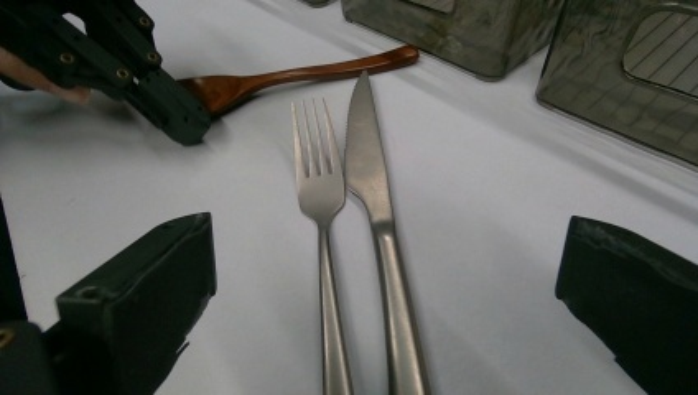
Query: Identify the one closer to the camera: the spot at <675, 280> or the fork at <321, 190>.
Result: It looks like the spot at <675, 280> is nearer.
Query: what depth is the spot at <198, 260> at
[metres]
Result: That's 0.077m.
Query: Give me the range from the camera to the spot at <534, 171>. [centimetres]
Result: It's about 16.7cm away.
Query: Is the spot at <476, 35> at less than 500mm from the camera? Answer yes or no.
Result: yes
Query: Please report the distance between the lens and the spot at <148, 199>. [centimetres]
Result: About 19.2cm.
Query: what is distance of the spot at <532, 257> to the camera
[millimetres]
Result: 141mm, roughly.
